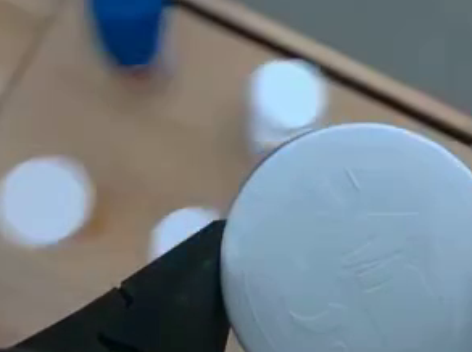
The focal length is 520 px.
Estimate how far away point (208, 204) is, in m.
0.35
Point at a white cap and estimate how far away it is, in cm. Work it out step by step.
Position in the image: (42, 204)
Opposite edges: (29, 160), (56, 242)
Apparent size = √((56 − 29)² + (242 − 160)²) = 86 px
Actual size ≈ 4.6 cm
Depth = focal length × actual size ÷ apparent size = 520 × 4.6 ÷ 86 = 27.8 cm
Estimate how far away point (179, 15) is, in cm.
37.4
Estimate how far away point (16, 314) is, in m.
0.35
